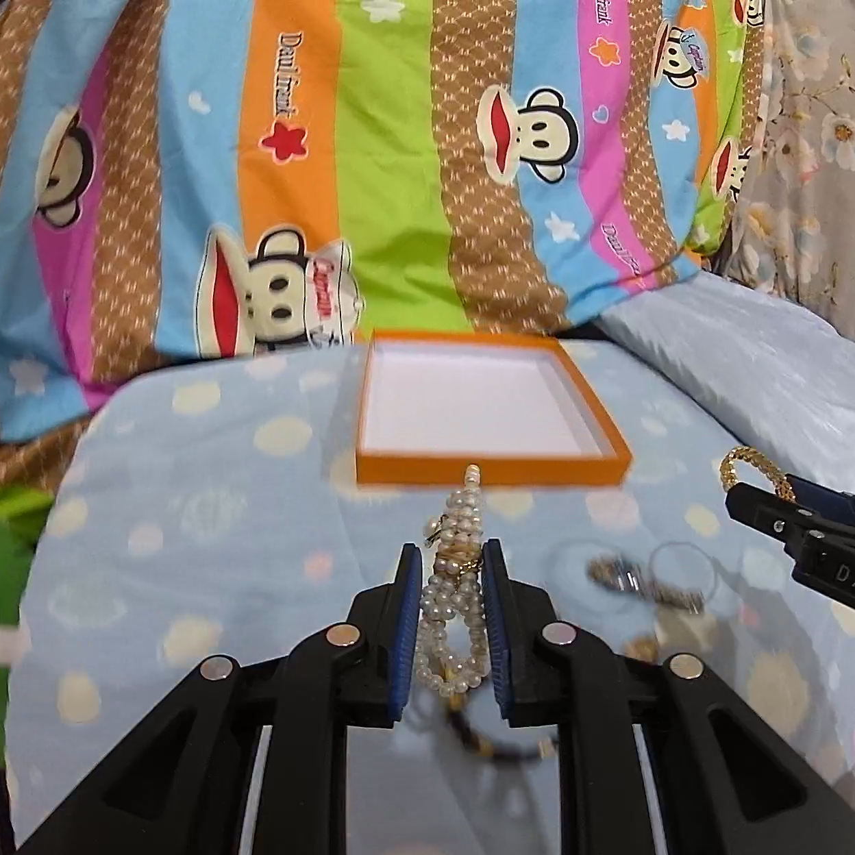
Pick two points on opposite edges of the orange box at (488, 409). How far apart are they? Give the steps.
True size ≈ 22.0 cm
Edges: (359, 408), (606, 411)
Size in pixels = √((606 − 359)² + (411 − 408)²) = 247 px
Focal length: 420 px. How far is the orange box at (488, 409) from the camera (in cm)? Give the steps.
Distance from the camera = focal length × true size ÷ size in pixels = 420 × 22.0 ÷ 247 = 37.4 cm
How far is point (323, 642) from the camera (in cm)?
6.9
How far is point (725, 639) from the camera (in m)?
0.215
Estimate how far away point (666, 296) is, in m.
0.664
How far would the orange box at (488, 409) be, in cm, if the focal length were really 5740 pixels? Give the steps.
Distance from the camera = focal length × true size ÷ size in pixels = 5740 × 22.0 ÷ 247 = 511.3 cm
